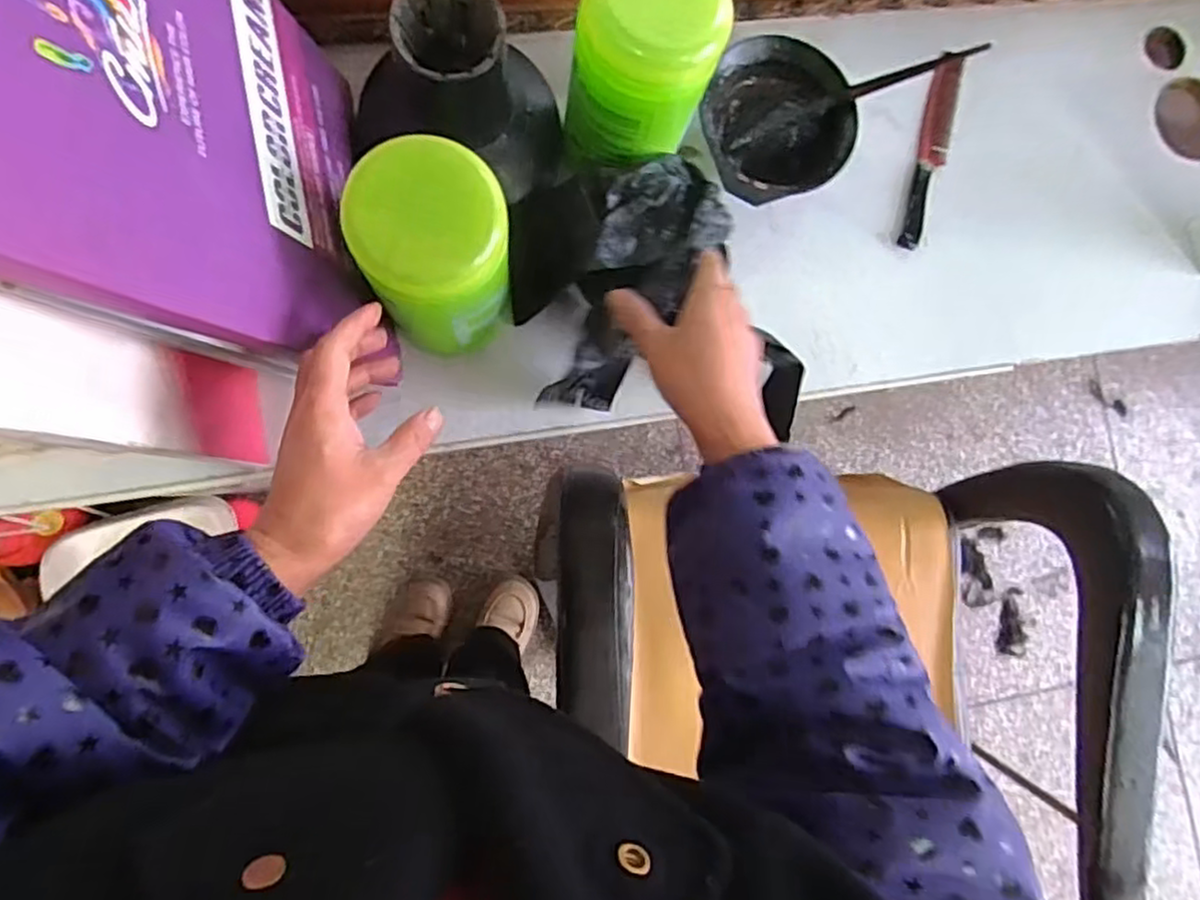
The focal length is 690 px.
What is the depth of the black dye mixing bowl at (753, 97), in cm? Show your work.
Edge pixels: (765, 35), (765, 204)
Physical span across the view: about 13.8 cm
Span in pixels = 204 - 35 = 169 px
Depth = focal length * physical span / span in pixels = 690 * 13.8 / 169 = 56.3 cm
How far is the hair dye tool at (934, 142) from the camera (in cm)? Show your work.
Edge pixels: (950, 61), (911, 250)
Physical span across the view: about 16.9 cm
Span in pixels = sqrt((950 - 911)^2 + (250 - 61)^2) = 193 px
Depth = focal length * physical span / span in pixels = 690 * 16.9 / 193 = 60.4 cm
